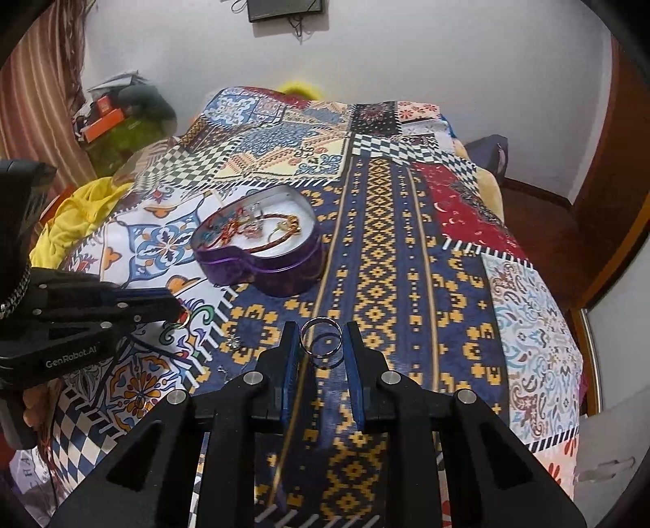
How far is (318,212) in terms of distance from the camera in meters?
0.231

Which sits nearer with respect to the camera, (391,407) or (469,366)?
(391,407)

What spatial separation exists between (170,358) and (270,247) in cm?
10.3

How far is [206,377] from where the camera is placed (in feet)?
0.426

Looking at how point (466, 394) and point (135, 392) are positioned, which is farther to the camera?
point (135, 392)

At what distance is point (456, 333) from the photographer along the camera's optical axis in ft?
0.429

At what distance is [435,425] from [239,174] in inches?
12.56

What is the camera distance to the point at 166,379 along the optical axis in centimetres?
12.7

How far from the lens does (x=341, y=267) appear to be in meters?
0.178

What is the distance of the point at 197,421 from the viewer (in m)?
0.061

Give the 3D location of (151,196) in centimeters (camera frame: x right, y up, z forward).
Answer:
(-21.0, 9.2, 26.0)

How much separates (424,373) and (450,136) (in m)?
0.628

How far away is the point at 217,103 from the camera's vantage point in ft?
1.771

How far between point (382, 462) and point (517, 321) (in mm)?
134

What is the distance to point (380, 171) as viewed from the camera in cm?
27.5

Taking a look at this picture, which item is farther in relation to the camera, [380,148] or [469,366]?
[380,148]

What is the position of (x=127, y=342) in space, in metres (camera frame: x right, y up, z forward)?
(-0.141, -0.055, 0.142)
